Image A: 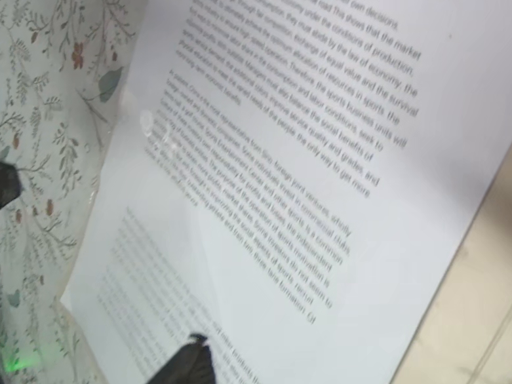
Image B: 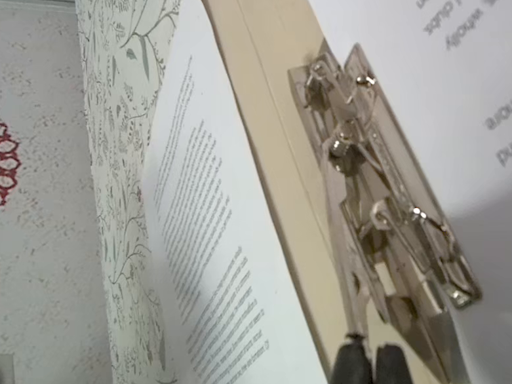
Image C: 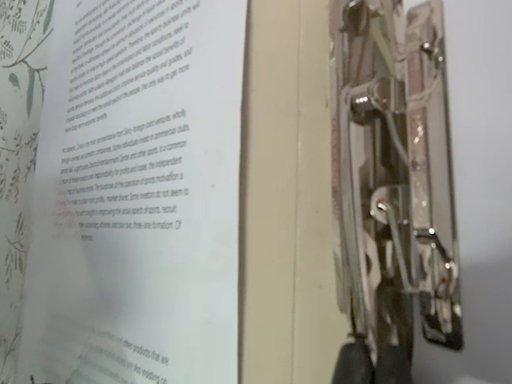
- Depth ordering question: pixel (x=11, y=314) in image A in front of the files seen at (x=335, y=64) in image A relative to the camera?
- no
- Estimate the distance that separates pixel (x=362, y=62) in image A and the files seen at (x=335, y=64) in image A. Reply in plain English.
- Roughly 13 mm.
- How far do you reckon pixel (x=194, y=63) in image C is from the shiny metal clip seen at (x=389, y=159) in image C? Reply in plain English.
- ~107 mm
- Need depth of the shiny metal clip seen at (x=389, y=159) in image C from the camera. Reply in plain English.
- Maybe 96 mm.
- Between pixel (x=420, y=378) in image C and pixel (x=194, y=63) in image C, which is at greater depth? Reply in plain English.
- Pixel (x=194, y=63) in image C is further.
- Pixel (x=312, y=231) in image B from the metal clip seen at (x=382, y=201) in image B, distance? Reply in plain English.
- Roughly 47 mm in a straight line.
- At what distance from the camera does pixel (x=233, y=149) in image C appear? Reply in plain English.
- Looks like 155 mm.
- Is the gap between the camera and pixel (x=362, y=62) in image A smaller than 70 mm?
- no
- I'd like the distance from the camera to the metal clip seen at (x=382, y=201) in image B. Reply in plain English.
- I'd say 108 mm.
